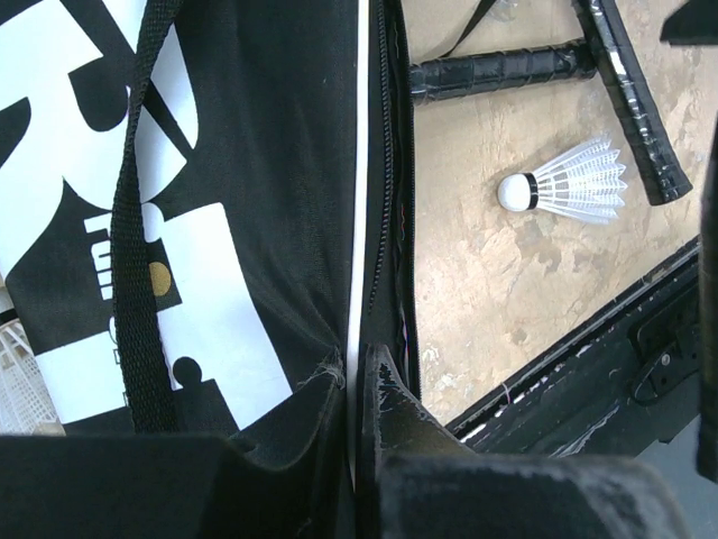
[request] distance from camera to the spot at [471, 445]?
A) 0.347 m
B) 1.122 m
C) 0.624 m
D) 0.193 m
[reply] A
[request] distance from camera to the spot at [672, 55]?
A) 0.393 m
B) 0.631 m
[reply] A
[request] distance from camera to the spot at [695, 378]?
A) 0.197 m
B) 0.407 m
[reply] B
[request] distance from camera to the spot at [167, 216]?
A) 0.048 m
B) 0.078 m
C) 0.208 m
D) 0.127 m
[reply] C
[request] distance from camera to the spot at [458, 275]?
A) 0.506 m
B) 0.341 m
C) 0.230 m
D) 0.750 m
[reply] B
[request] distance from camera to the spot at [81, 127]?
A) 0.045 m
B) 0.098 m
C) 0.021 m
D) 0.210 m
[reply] D
